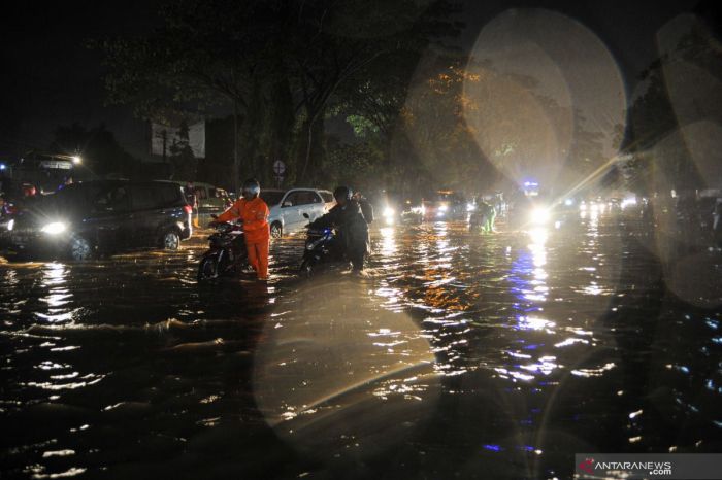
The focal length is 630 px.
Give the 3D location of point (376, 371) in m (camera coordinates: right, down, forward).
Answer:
(0.13, 1.07, 5.11)

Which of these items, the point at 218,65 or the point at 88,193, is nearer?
the point at 88,193

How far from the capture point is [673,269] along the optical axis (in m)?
12.6

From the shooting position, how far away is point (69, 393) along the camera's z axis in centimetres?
449

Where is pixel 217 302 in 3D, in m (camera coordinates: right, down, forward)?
(-1.95, 0.85, 8.53)

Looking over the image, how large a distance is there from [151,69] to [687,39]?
25.3m

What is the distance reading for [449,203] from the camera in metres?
42.8

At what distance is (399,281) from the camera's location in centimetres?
1072

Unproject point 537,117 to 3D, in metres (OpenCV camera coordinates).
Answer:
(15.27, -10.55, 54.22)

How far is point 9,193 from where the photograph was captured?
2589 cm

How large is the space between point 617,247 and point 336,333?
13.7 metres

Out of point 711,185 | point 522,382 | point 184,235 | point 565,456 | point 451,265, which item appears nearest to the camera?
point 565,456

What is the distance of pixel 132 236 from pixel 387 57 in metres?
17.5

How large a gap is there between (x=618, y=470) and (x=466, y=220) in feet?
122

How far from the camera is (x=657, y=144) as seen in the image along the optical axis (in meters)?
40.1

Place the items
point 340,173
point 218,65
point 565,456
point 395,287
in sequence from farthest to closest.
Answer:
point 340,173
point 218,65
point 395,287
point 565,456

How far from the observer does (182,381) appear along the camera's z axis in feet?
15.8

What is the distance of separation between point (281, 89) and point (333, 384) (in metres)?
24.7

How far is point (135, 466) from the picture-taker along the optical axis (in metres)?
3.32

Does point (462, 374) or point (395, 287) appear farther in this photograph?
point (395, 287)

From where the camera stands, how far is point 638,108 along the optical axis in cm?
4797

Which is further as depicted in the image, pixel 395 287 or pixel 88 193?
pixel 88 193

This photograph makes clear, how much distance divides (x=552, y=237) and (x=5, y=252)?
672 inches
